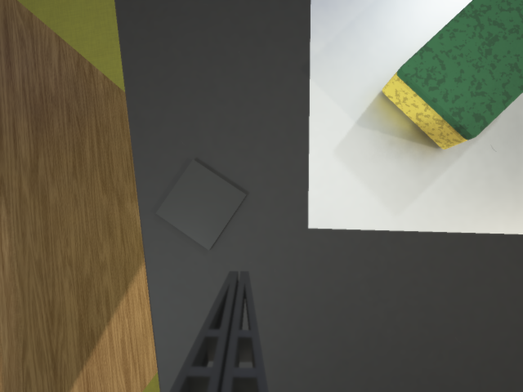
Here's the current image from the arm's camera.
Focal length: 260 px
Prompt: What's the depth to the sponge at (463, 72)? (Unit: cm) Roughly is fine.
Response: 16 centimeters

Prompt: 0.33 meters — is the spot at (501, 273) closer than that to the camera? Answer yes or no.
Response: Yes

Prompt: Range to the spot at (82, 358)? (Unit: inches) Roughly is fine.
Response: 17 inches

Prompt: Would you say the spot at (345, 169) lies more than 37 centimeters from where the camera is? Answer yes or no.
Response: No

